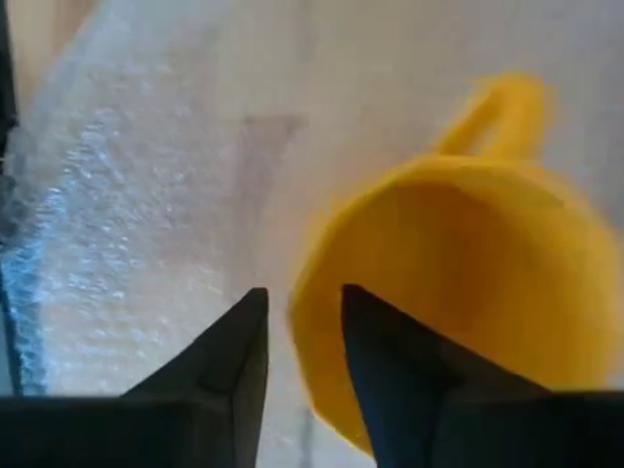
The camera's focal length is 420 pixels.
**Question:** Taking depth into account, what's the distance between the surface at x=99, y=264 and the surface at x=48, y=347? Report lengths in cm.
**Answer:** 5.1

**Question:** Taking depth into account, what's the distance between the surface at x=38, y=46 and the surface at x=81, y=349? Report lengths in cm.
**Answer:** 14.6

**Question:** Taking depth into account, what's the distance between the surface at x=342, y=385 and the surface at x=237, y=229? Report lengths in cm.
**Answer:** 10.4

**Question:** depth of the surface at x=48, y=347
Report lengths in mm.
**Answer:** 199

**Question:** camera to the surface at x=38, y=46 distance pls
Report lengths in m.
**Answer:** 0.183

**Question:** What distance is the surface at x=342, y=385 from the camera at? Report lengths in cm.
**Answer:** 11.9

